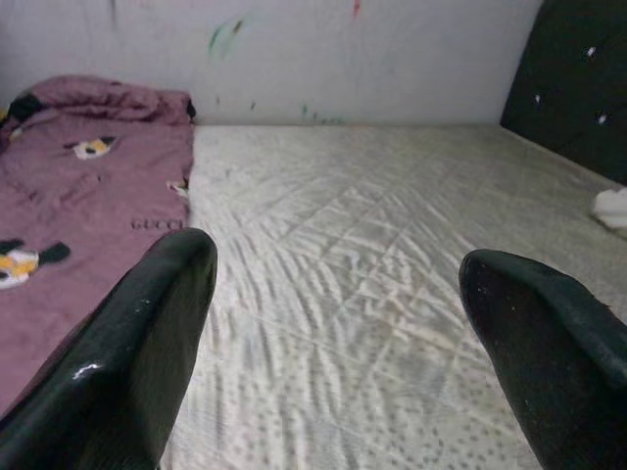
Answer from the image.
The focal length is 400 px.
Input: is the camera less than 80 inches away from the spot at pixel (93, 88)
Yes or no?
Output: Yes.
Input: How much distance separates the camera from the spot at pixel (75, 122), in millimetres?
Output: About 1109 millimetres.
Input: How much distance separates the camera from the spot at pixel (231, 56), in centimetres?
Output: About 125.7 centimetres.
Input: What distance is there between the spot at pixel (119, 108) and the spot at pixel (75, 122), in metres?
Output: About 0.122 metres.
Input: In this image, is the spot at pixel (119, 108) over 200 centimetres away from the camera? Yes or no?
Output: No.
